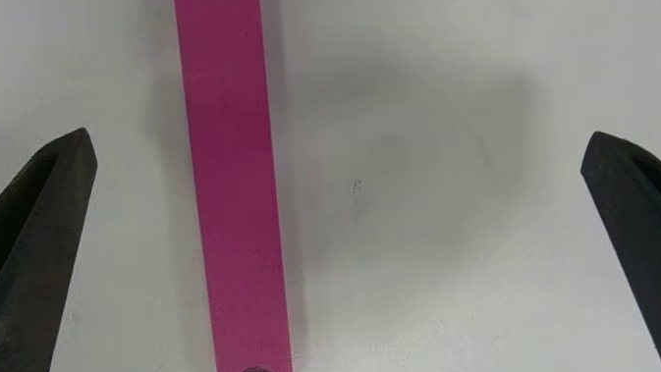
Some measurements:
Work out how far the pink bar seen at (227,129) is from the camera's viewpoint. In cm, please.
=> Approx. 14.0 centimetres
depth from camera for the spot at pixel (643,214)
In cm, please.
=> Approx. 10.2 centimetres
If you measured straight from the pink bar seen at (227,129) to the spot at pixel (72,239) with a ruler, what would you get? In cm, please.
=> Approx. 4.4 centimetres
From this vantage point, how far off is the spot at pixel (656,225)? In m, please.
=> Approx. 0.098 metres
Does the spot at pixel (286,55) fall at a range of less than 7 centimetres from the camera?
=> Nope
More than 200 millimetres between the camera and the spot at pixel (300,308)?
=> Nope
